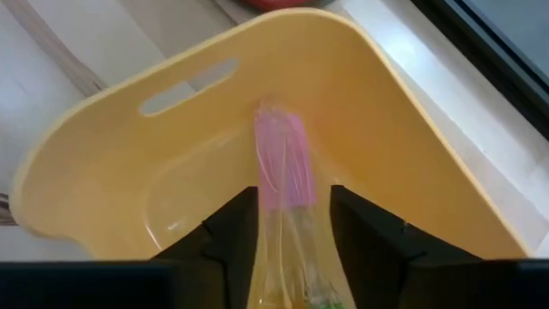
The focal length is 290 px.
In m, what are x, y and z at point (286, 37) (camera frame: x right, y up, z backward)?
(0.005, 0.052, -0.129)

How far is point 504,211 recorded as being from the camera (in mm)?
202

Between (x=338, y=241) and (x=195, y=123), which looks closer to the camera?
(x=338, y=241)

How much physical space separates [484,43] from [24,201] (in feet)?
0.928

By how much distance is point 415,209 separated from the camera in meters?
0.157

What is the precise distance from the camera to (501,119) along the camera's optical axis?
221mm

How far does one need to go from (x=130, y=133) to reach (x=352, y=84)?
10.3 centimetres

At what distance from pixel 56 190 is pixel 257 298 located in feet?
0.361

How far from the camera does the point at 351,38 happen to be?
0.125 metres

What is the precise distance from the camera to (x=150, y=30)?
0.195 meters

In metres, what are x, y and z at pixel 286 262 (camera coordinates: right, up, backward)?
(0.007, -0.060, -0.164)

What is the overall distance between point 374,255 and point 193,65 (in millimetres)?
93

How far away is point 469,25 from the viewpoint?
0.217m

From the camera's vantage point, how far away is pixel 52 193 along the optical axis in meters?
0.100

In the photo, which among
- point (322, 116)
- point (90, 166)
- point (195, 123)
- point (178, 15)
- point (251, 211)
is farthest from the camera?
point (178, 15)

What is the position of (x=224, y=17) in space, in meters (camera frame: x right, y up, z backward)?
(-0.036, 0.096, -0.206)

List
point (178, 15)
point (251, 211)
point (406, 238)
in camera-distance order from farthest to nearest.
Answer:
point (178, 15) > point (251, 211) > point (406, 238)

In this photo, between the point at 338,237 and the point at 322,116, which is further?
the point at 322,116

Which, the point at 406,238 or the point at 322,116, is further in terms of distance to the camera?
the point at 322,116

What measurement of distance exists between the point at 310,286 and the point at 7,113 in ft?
0.654

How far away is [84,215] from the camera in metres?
0.117

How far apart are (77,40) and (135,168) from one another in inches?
4.22

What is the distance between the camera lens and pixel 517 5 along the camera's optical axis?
0.236 metres
